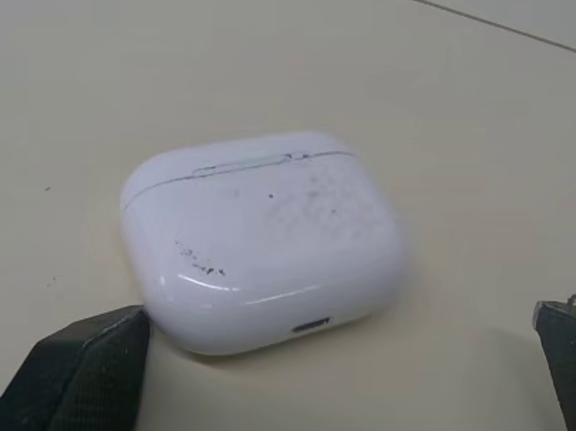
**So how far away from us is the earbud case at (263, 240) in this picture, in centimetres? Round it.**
10

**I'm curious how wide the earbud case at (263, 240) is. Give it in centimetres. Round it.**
5

